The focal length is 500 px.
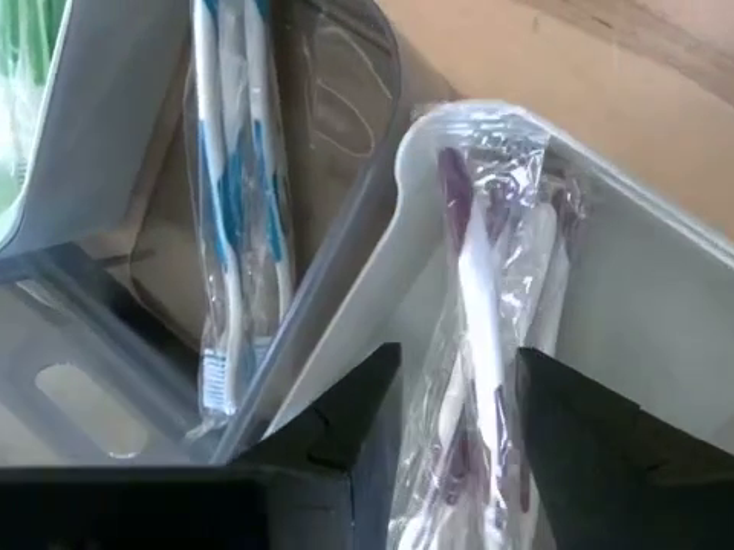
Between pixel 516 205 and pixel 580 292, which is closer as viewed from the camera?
pixel 516 205

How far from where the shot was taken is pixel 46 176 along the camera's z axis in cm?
21.5

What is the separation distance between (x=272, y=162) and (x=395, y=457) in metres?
0.148

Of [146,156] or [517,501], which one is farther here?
[146,156]

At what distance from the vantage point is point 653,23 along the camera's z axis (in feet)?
0.500

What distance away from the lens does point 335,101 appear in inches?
8.05

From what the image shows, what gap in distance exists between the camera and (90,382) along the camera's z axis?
0.227 meters

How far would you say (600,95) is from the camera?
0.163m

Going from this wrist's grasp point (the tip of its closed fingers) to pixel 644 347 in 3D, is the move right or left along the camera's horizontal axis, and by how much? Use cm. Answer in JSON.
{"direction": "right", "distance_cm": 7.7}

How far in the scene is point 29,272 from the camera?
0.240 metres

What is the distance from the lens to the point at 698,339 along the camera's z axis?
6.26 inches

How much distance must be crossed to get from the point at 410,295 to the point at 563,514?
129 mm

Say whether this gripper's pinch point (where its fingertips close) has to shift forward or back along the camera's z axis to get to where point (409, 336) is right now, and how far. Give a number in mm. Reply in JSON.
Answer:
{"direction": "forward", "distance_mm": 98}

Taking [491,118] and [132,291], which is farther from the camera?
[132,291]

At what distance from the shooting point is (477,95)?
18.2 centimetres

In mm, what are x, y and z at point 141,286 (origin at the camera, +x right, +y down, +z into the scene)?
(-117, 6, 271)

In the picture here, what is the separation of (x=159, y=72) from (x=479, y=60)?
13.5 centimetres

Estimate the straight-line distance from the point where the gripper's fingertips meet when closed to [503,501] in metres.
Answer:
0.043

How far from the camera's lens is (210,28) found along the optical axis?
0.185m

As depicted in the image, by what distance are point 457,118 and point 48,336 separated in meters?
0.206

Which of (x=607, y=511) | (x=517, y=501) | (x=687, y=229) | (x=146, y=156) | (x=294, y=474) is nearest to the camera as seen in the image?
(x=294, y=474)

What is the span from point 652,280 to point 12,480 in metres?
0.177

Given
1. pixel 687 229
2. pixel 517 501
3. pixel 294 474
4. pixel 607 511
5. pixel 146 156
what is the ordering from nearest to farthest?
pixel 294 474 < pixel 607 511 < pixel 517 501 < pixel 687 229 < pixel 146 156

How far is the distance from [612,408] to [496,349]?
0.051 meters

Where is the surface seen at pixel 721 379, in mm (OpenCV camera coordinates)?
(122, 36, 158)

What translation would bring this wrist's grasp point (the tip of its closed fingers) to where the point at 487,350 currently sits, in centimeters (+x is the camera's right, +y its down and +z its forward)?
(1.0, -0.1, 1.6)

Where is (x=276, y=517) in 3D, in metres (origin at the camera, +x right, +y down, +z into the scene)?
(-0.007, 0.018, 0.038)
